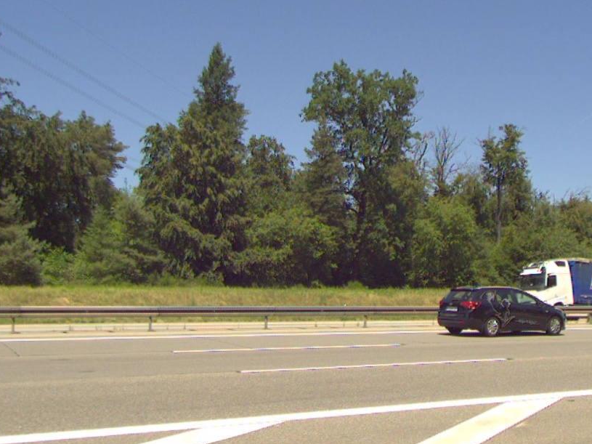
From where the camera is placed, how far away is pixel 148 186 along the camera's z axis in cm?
7029

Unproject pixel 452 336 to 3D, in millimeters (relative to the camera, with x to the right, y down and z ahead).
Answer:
(4242, 2985, 19244)

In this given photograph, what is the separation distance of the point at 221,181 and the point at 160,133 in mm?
8378

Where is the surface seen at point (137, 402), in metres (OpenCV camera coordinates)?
(-1.82, 1.99, 8.11)

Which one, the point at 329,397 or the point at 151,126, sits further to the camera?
the point at 151,126

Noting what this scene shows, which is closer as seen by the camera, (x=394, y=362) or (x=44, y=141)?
(x=394, y=362)

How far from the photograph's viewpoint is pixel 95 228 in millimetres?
66089

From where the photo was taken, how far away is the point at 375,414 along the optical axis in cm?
787

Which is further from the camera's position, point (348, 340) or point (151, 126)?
point (151, 126)

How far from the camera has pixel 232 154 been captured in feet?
237

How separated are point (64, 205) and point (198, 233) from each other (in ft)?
53.9

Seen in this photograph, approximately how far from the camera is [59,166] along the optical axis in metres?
74.4

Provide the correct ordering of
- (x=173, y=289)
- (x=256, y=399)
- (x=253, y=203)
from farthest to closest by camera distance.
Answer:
(x=253, y=203) → (x=173, y=289) → (x=256, y=399)

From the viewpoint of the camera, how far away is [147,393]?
904 centimetres

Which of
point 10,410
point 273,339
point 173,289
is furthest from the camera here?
point 173,289

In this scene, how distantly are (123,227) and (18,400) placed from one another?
193ft

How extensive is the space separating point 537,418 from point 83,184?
73481 mm

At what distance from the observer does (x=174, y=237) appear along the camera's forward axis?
6648cm

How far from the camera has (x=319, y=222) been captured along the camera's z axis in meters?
73.2

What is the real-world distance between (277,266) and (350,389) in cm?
6130

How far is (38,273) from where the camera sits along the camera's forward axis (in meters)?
56.0

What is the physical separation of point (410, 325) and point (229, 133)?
188 feet

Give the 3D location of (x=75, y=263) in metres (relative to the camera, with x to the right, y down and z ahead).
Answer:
(-19.96, 3.64, 64.60)
